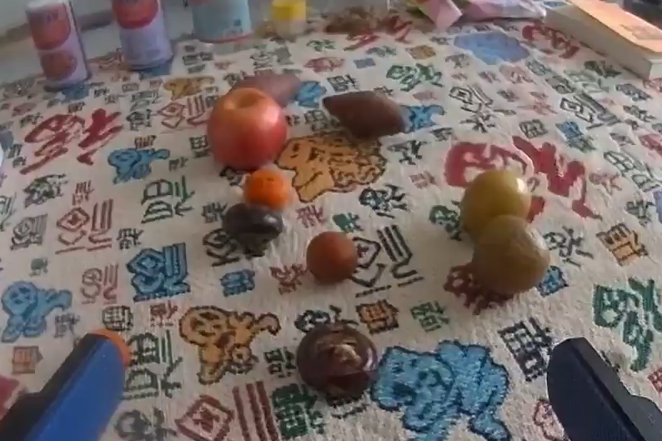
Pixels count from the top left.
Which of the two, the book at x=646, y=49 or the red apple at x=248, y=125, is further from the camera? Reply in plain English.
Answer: Comparing the book at x=646, y=49 with the red apple at x=248, y=125, the object at greater depth is the book.
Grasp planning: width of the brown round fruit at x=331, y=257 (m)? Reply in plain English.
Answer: Measured across, the brown round fruit at x=331, y=257 comes to 0.031 m.
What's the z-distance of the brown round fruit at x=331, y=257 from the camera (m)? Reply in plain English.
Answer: In camera coordinates, the brown round fruit at x=331, y=257 has a depth of 0.306 m.
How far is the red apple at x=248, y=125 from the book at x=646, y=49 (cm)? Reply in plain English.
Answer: Taking depth into account, the red apple at x=248, y=125 and the book at x=646, y=49 are 47.7 cm apart.
